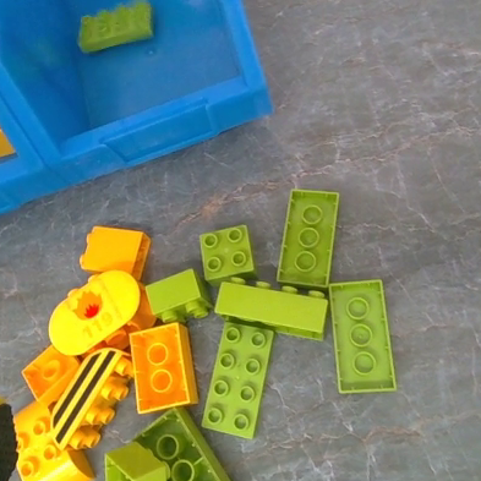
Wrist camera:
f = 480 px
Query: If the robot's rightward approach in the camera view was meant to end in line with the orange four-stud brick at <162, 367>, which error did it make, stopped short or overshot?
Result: overshot
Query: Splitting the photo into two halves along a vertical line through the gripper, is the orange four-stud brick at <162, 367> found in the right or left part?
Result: left
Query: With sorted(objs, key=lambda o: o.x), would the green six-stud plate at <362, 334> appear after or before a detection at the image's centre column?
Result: after
